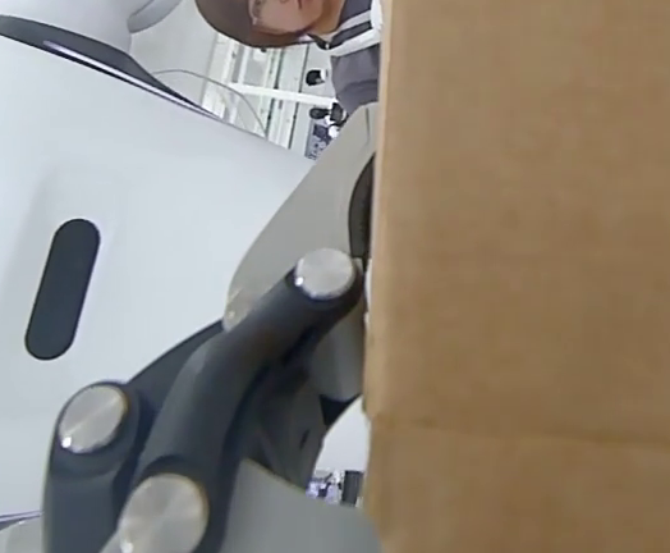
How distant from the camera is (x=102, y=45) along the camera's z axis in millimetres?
405

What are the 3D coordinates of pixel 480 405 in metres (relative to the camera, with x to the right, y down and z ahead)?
(0.013, 0.011, 0.059)

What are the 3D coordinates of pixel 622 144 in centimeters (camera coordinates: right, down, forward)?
(2.9, -1.3, 5.9)

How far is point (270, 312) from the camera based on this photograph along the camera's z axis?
8.2 cm

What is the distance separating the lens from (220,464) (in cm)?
7.1

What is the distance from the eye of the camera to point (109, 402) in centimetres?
8.0

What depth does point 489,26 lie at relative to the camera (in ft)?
0.204

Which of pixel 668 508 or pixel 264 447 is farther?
pixel 264 447

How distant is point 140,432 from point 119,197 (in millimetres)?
296

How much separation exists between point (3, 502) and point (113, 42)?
282mm

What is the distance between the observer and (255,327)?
0.081 meters

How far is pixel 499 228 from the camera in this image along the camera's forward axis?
2.38 inches

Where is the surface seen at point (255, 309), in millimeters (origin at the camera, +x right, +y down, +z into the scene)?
(-11, 4, 84)

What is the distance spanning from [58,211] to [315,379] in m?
0.293

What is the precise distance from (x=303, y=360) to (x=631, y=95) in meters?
0.050

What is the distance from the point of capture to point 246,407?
76 mm

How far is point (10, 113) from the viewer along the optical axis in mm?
333

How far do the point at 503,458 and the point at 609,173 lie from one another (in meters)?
0.028

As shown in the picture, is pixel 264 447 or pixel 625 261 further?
pixel 264 447
